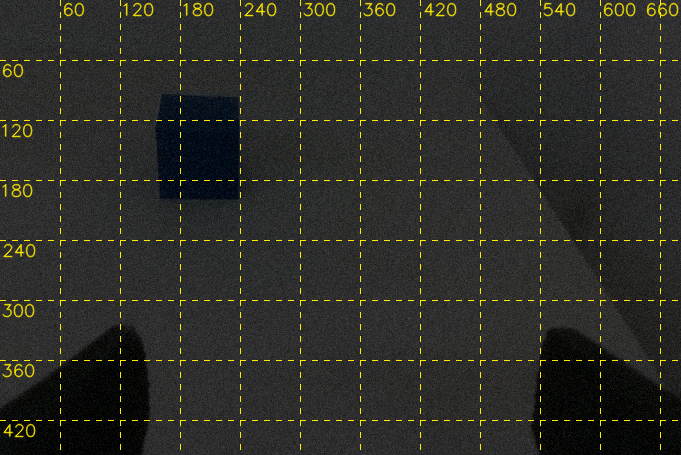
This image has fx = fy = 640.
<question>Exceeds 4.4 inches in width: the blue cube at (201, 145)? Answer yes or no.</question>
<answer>no</answer>
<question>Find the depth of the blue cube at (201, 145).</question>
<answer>Approximately 16.1 inches.</answer>
